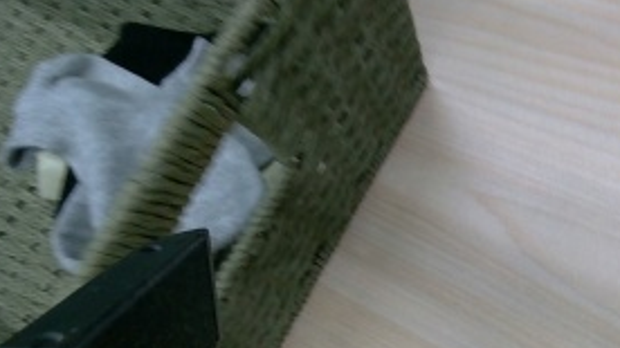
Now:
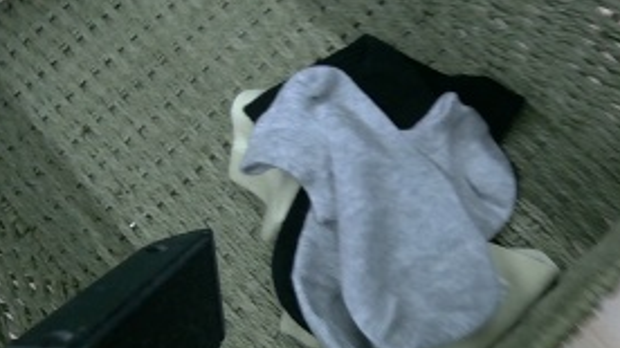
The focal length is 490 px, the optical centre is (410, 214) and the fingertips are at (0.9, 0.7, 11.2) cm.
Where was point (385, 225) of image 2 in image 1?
[130, 160]
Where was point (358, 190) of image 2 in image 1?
[92, 134]
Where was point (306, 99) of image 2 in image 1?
[46, 80]
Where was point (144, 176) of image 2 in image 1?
out of view
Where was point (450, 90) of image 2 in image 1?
[201, 37]
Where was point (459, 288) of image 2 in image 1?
[221, 195]
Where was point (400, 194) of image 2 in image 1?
[147, 131]
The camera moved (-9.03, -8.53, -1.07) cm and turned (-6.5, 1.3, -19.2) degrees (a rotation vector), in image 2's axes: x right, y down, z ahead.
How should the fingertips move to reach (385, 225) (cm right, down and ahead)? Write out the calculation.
Same point in image 1: (130, 160)
Lens distortion: small
With the camera's turn undone = (130, 160) rotated by (6.5, -1.3, 19.2) degrees = (151, 7)
Shift in x = 151 - 385 = -234 px
Pixels from centre = 151 - 410 = -259 px
Depth = (focal length * move right - pixels from centre * move ahead) / shift = (490 * (-9.03) - (-259) * (-1.07)) / (-234) = (-4424.7 - 277.13) / (-234) = -4701.83 / (-234) = 20.1 cm
Right of the camera = (x - centre x) * depth / focal length = (385 - 410) * 20.1 / 490 = -1.0 cm
Down from the camera = (y - centre y) * depth / focal length = (225 - 214) * 20.1 / 490 = 0.5 cm
From the fingertips = (right, down, depth) - fingertips = (-1.0, 0.5, 20.1) - (0.9, 0.7, 11.2) = (-1.9, -0.2, 8.9) cm
Would the fingertips close on that exact spot? no
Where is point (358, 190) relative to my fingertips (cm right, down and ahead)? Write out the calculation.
Same point in image 1: (92, 134)
Lens distortion: small
With the camera's turn undone = (92, 134) rotated by (6.5, -1.3, 19.2) degrees = (120, -34)
Shift in x = 120 - 358 = -238 px
Pixels from centre = 120 - 410 = -290 px
Depth = (focal length * move right - pixels from centre * move ahead) / shift = (490 * (-9.03) - (-290) * (-1.07)) / (-238) = (-4424.7 - 310.3) / (-238) = -4735 / (-238) = 19.9 cm
Right of the camera = (x - centre x) * depth / focal length = (358 - 410) * 19.9 / 490 = -2.1 cm
Down from the camera = (y - centre y) * depth / focal length = (190 - 214) * 19.9 / 490 = -1.0 cm
From the fingertips = (right, down, depth) - fingertips = (-2.1, -1.0, 19.9) - (0.9, 0.7, 11.2) = (-3.0, -1.7, 8.7) cm
Would the fingertips close on that exact spot? no
